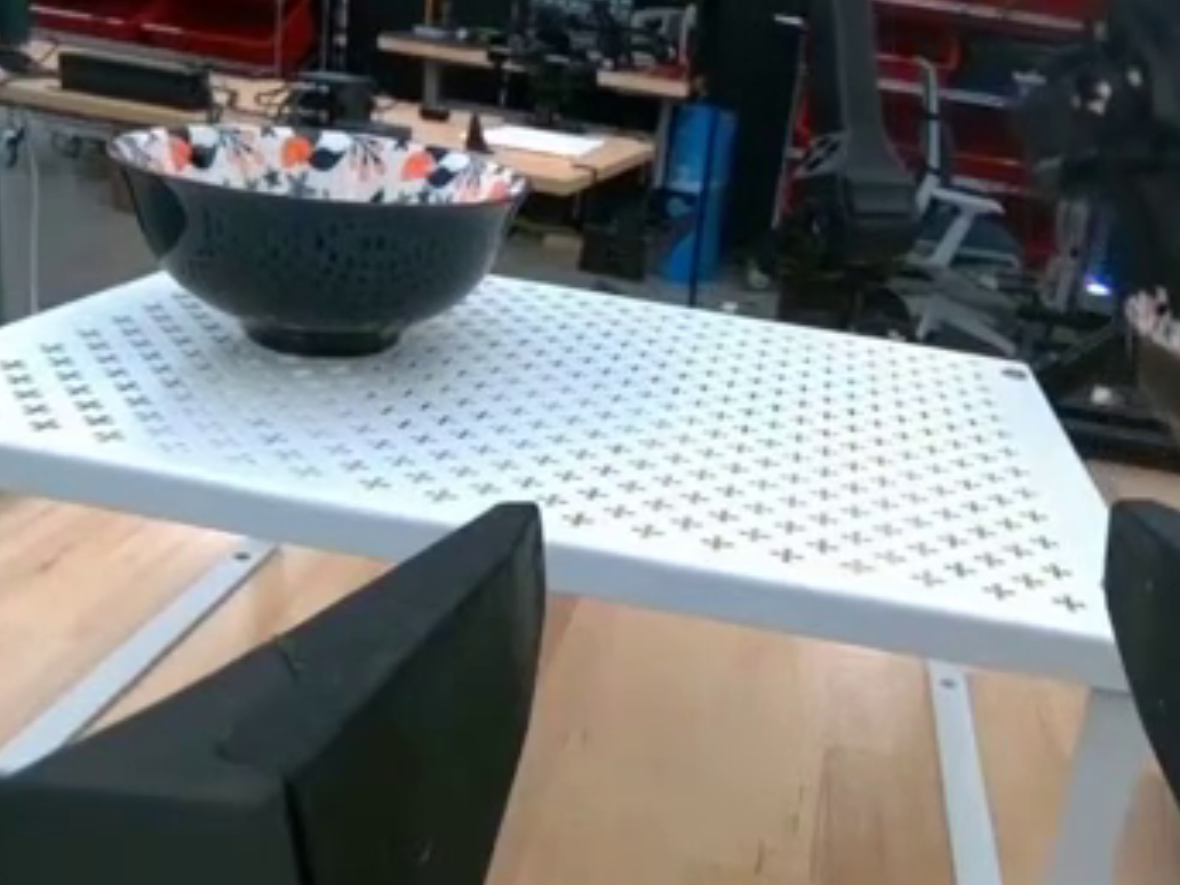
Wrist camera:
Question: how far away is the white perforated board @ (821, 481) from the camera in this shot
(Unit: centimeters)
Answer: About 29 centimeters.

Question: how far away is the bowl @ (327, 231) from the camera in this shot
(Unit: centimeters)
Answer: About 29 centimeters.

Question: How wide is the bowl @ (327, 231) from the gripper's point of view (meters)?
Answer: About 0.10 meters.

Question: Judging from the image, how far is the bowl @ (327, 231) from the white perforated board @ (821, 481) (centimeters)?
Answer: About 15 centimeters.

